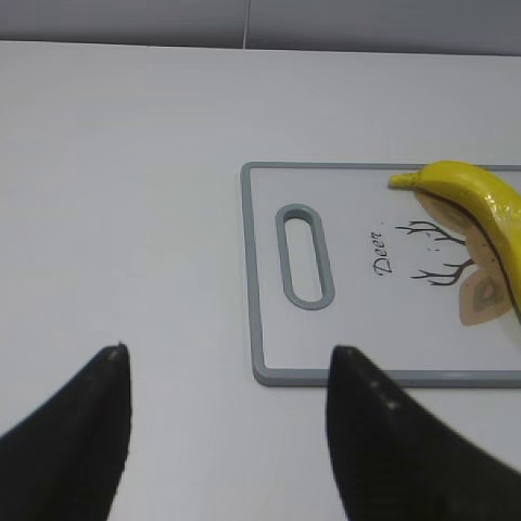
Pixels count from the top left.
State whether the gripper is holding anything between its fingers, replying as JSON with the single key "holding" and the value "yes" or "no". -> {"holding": "no"}
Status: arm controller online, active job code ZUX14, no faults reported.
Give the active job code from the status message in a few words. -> ZUX14
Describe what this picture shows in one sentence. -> A yellow banana lies on a white cutting board with a grey rim and a deer design, on a white table, with two dark gripper fingers in the foreground.
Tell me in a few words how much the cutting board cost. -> Can't tell from the photo.
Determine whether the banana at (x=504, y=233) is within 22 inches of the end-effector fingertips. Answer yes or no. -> yes
